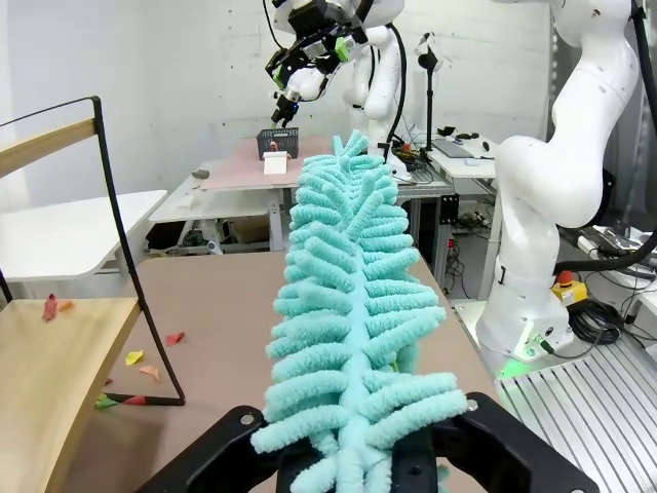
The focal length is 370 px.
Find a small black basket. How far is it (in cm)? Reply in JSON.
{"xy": [278, 141], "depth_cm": 173.3}
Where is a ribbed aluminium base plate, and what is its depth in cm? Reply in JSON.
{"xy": [607, 411], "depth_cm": 49.3}
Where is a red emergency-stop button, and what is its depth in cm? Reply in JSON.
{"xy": [564, 280], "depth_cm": 71.2}
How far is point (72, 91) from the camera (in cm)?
156.5
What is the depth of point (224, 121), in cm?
294.3
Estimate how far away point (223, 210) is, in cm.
168.1
